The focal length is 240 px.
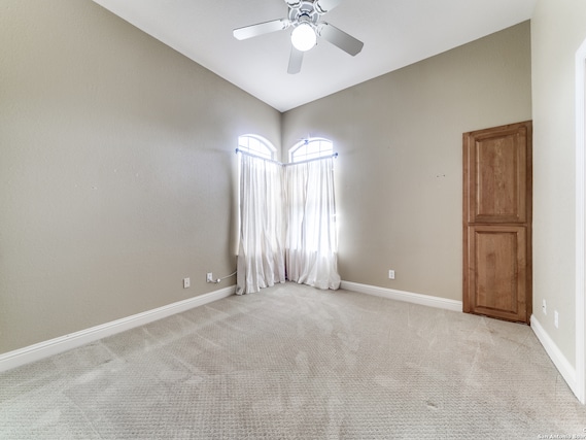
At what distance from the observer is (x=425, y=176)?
2905 mm

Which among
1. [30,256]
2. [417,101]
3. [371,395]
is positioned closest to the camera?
[371,395]

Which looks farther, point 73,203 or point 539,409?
point 73,203

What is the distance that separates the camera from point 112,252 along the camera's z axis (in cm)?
232

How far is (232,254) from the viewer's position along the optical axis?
3456 mm

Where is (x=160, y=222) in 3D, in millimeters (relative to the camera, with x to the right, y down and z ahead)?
(-1472, 20, 2677)

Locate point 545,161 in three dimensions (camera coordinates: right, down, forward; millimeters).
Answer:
(2117, -494, 1957)

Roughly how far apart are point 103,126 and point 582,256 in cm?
374

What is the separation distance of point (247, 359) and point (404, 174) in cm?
274

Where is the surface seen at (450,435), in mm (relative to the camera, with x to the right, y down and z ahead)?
(794, 1080, 1184)

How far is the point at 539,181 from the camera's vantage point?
6.84 ft

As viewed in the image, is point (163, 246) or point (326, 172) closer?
point (163, 246)

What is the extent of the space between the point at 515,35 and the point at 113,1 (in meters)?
3.88

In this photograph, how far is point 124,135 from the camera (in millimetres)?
2400

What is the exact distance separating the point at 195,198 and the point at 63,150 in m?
1.24

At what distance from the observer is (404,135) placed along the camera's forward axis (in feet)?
10.1

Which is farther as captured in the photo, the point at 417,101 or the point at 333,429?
the point at 417,101

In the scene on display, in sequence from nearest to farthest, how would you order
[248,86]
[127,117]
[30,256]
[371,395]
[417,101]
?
[371,395] → [30,256] → [127,117] → [417,101] → [248,86]

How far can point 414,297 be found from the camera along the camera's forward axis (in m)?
2.99

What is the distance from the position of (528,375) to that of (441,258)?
1363mm

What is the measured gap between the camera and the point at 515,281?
7.73 feet

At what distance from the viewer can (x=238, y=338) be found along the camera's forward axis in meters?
2.21

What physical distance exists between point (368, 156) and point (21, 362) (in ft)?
13.1
